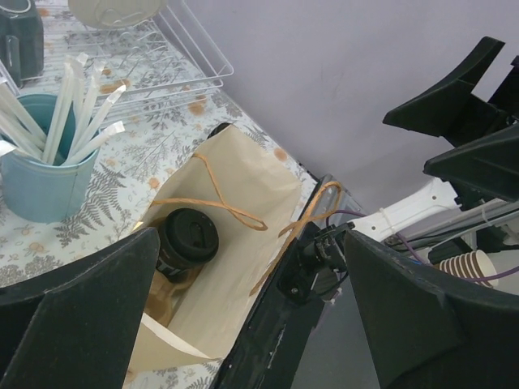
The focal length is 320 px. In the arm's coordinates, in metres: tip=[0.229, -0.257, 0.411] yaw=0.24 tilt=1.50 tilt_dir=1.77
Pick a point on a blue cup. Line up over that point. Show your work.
Blue cup: pixel (44, 194)
Going straight down, the gripper lands at: (98, 351)
Error right in the image ≈ -0.123 m
Error up in the image ≈ 0.155 m
Image right, in the arm's axes = (cos(yaw), sin(yaw)) = (cos(0.24), sin(0.24)) = (0.971, 0.238)
Image up, in the arm's axes = (-sin(yaw), cos(yaw)) = (-0.238, 0.971)
Move = error right * image right + error up * image up = -0.123 * (0.971, 0.238) + 0.155 * (-0.238, 0.971) = (-0.156, 0.121) m
Target = tip + move = (0.229, -0.257) + (-0.156, 0.121) = (0.073, -0.136) m
Distance to move = sqrt((-0.156)^2 + 0.121^2) = 0.197 m
Lined up to begin with (within 0.02 m)? 0.197 >= 0.02, so no
